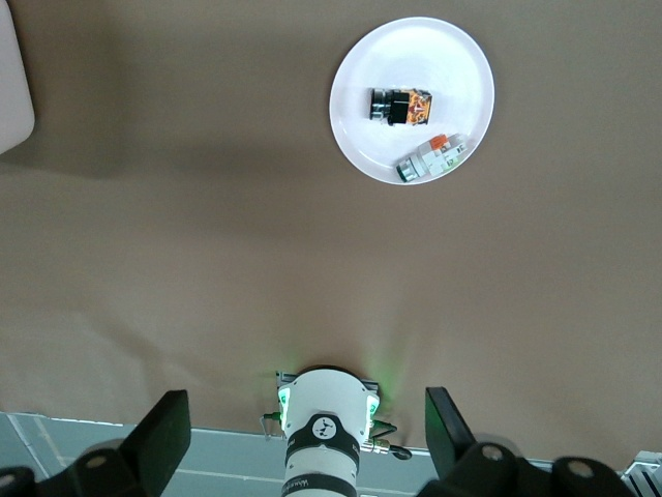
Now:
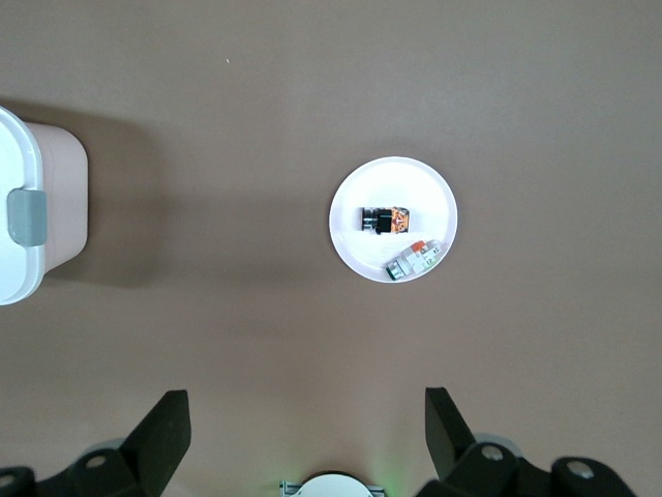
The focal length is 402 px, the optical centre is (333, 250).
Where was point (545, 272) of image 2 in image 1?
[589, 180]
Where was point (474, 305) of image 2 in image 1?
[496, 214]
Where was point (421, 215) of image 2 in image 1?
[447, 102]
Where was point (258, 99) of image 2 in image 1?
out of view
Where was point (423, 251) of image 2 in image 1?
[444, 149]
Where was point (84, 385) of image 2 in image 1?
[67, 277]
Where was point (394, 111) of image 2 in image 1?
out of view
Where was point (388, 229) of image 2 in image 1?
[403, 119]
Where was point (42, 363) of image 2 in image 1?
[19, 254]
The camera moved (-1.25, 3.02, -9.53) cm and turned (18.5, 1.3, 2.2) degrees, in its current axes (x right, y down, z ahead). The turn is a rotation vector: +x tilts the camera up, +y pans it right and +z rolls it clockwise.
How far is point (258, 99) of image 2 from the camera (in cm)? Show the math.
In image 1: out of view, so can't triangulate
Depth by eye ~ 55.6 cm
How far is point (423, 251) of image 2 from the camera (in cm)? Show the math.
In image 1: (444, 149)
Lens distortion: small
Without the rotation = (444, 149) rotated by (-18.5, -1.3, -2.2) degrees = (430, 277)
Shift in y = 277 - 251 = 26 px
Pixels from centre = 277 - 250 = 27 px
Depth = (focal length * move down - pixels from centre * move ahead) / shift = (402 * 3.02 - 27 * (-9.53)) / 26 = (1214.04 - (-257.31)) / 26 = 1471.35 / 26 = 56.6 cm
